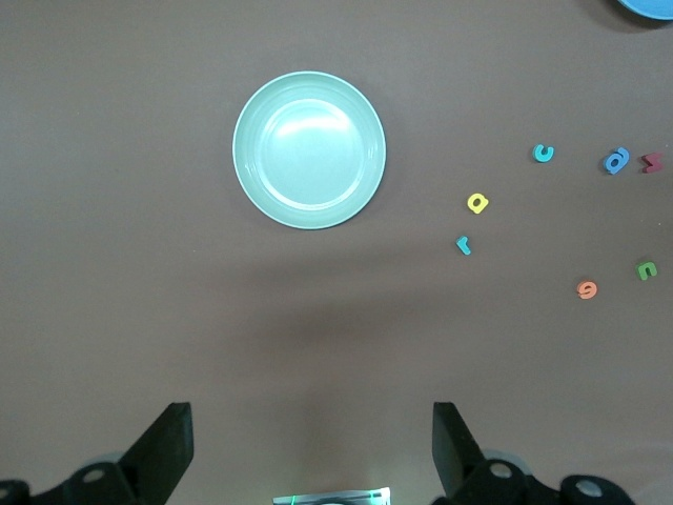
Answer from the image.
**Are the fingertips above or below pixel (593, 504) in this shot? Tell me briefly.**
The fingertips appear above pixel (593, 504) in the shot.

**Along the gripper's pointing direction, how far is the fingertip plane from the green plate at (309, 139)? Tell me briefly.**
39.0 cm ahead.

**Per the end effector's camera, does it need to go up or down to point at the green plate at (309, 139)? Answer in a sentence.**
The gripper should go up.

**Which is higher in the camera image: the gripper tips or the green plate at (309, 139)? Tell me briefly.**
In the camera image, the green plate at (309, 139) appears higher than the gripper tips.

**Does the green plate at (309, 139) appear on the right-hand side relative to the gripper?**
nope

